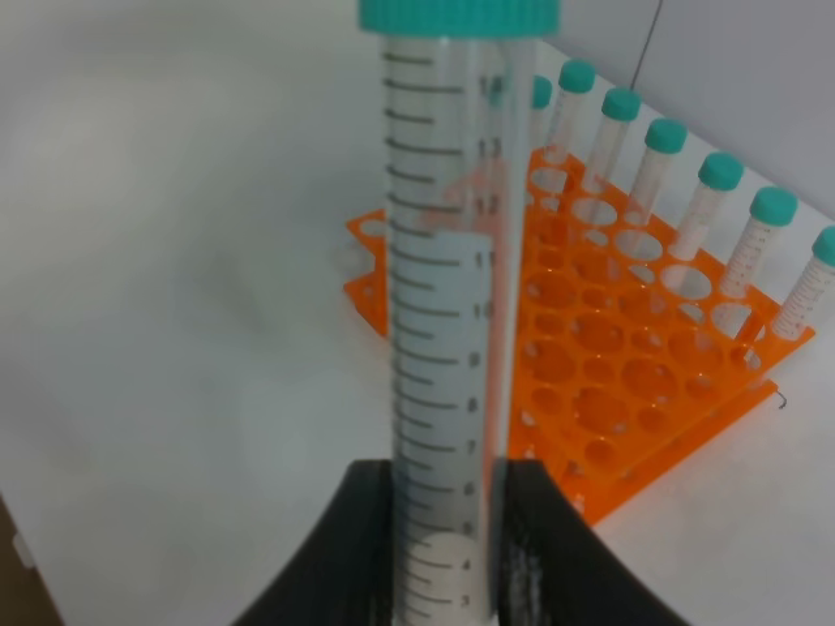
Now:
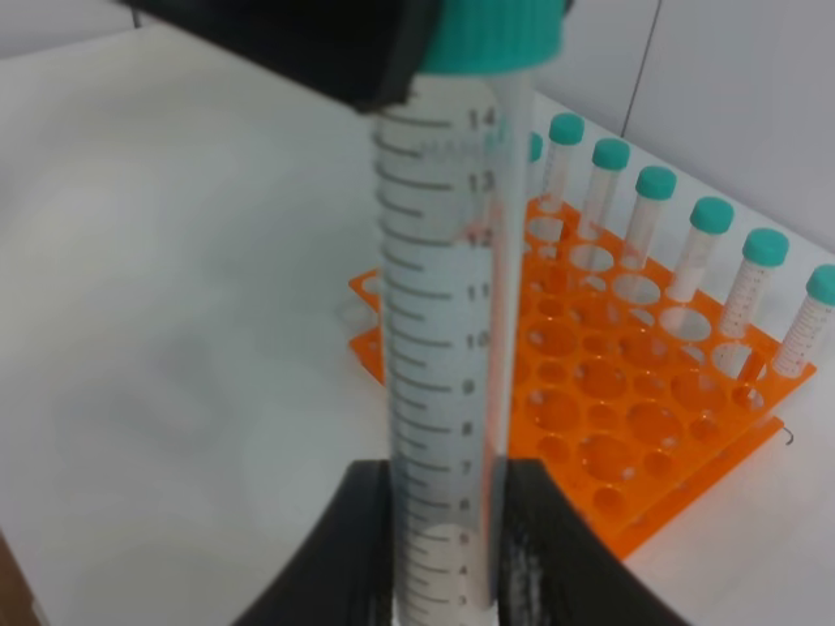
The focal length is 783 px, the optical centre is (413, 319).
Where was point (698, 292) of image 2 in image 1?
[701, 251]
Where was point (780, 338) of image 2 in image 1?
[781, 300]
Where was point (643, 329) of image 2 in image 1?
[643, 285]
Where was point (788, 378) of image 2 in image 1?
[786, 341]
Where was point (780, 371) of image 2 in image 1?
[779, 332]
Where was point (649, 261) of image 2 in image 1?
[652, 217]
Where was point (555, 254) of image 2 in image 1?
[557, 207]
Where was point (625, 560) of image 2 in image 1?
[612, 513]
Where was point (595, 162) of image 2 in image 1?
[605, 112]
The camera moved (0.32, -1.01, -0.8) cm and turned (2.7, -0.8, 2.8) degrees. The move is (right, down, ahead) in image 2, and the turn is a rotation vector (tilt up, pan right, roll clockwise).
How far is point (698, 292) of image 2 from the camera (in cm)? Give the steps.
Match in image 1: (701, 251)
Lens distortion: small
Without the rotation = (701, 251) rotated by (-2.7, 0.8, -2.8) degrees = (710, 274)
Parallax in y = 274 - 292 = -18 px
Pixels from centre = 274 - 319 = -45 px
Depth = (focal length * move down - pixels from centre * move ahead) / parallax = (783 * (-1.01) - (-45) * (-0.8)) / (-18) = (-790.83 - 36) / (-18) = -826.83 / (-18) = 45.9 cm
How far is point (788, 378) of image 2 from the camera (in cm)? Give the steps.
Match in image 1: (786, 341)
Lens distortion: small
Without the rotation = (786, 341) rotated by (-2.7, 0.8, -2.8) degrees = (802, 360)
Parallax in y = 360 - 378 = -18 px
Pixels from centre = 360 - 319 = 41 px
Depth = (focal length * move down - pixels from centre * move ahead) / parallax = (783 * (-1.01) - 41 * (-0.8)) / (-18) = (-790.83 - (-32.8)) / (-18) = -758.03 / (-18) = 42.1 cm
